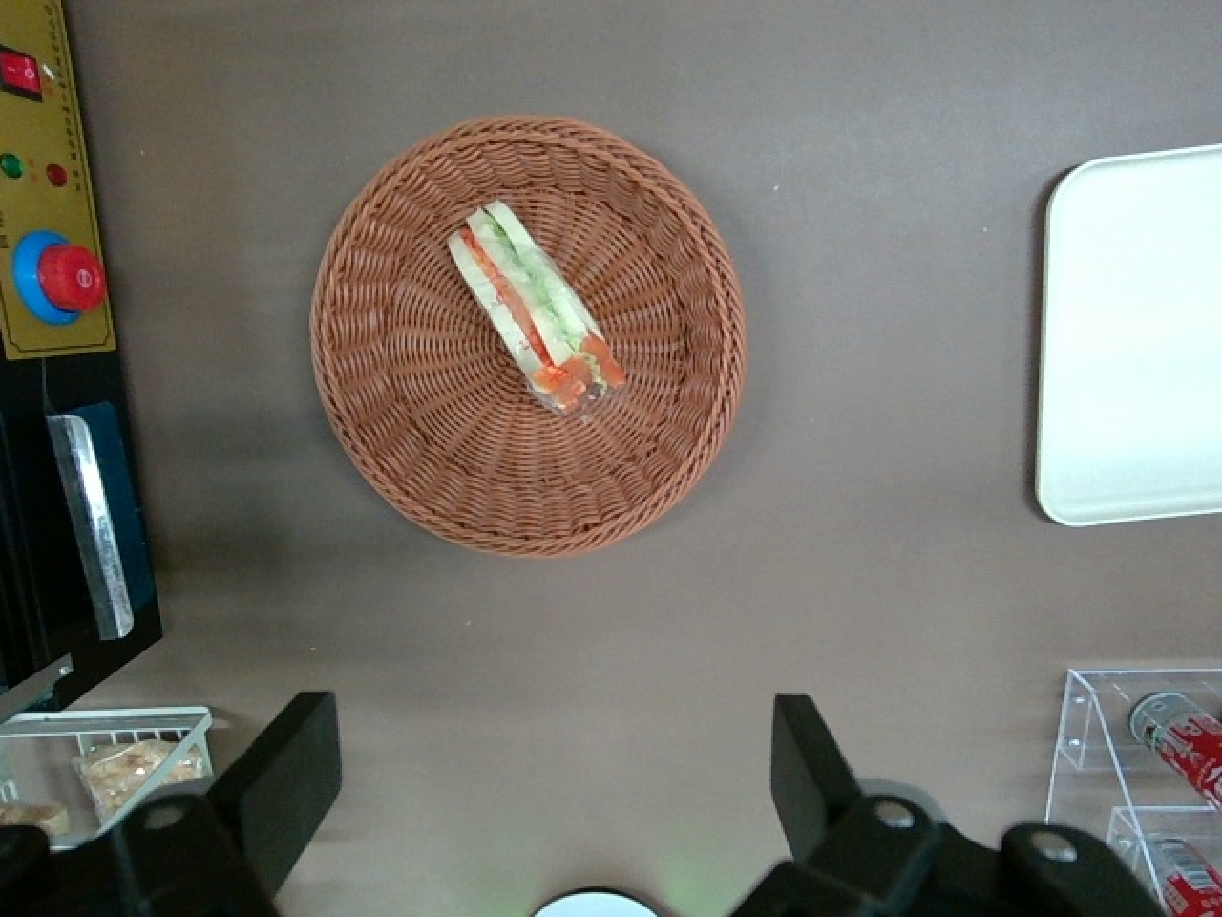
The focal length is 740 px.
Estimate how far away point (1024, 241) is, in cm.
52.1
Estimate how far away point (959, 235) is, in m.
0.521
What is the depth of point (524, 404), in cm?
54.6
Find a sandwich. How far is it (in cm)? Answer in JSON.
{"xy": [537, 310], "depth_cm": 43.6}
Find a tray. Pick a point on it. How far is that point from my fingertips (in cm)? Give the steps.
Where the fingertips would meet: at (561, 706), depth ≈ 16.3 cm
Tray: at (1137, 337), depth ≈ 53.5 cm
Ahead = object depth - fingertip depth = 53.5 - 16.3 = 37.2 cm
Right of the fingertips ≈ 39.1 cm
Down from the fingertips ≈ -14.8 cm
Straight-line distance = √(ahead² + right² + down²) = √(37.2² + 39.1² + (-14.8)²) = 56.0 cm
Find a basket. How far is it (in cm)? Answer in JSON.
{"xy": [394, 411], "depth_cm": 54.4}
